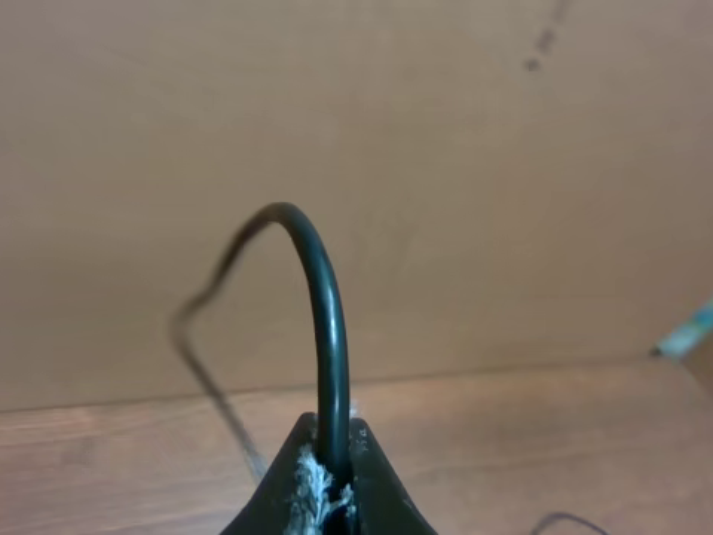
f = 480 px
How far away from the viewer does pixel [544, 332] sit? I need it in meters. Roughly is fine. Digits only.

0.85

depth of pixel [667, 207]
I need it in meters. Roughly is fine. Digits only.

0.70

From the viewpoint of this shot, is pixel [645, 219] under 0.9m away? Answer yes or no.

Yes.

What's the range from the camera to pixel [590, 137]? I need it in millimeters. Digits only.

572

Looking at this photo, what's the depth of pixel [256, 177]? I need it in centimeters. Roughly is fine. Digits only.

48

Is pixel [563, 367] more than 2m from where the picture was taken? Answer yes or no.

No.

